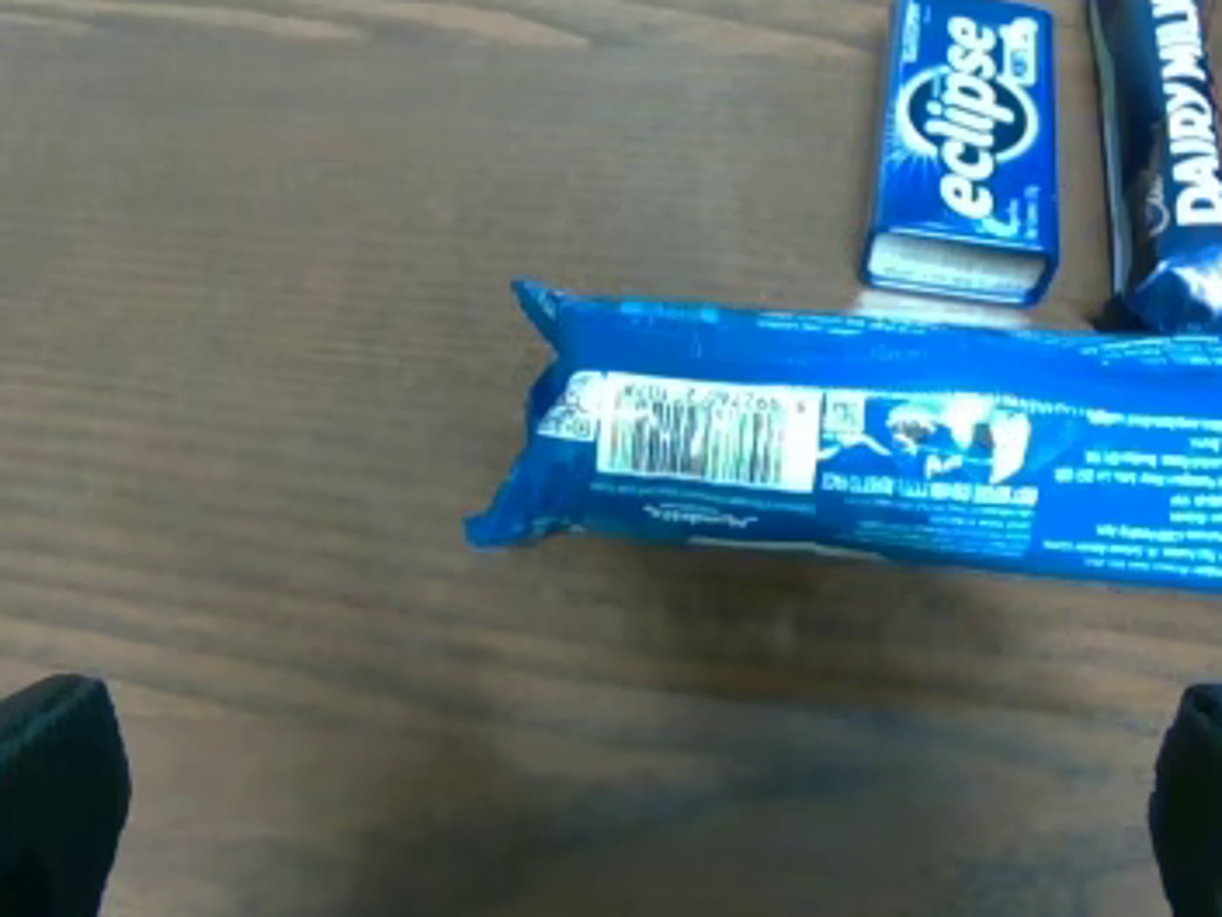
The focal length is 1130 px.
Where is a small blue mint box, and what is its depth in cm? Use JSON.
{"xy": [963, 220], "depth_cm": 23.4}
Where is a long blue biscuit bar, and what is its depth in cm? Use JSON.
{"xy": [1220, 463], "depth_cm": 18.3}
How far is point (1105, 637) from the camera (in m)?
0.20
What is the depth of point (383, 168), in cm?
27.6
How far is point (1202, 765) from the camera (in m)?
0.09
